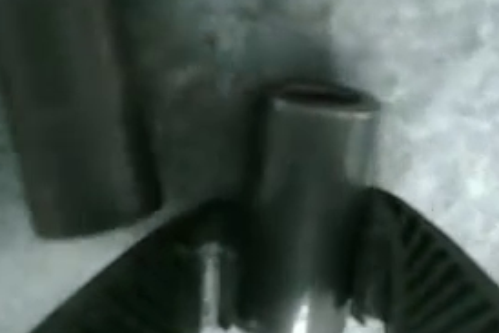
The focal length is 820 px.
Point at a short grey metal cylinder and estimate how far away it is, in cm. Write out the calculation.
Location: (301, 221)
Edges: (245, 205), (361, 225)
Apparent span = √((361 - 245)² + (225 - 205)²) = 118 px
Real span ≈ 1.6 cm
Depth = focal length × real span / apparent span = 820 × 1.6 / 118 = 11.1 cm
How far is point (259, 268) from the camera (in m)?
0.110
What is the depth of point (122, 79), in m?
0.111
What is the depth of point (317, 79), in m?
0.122
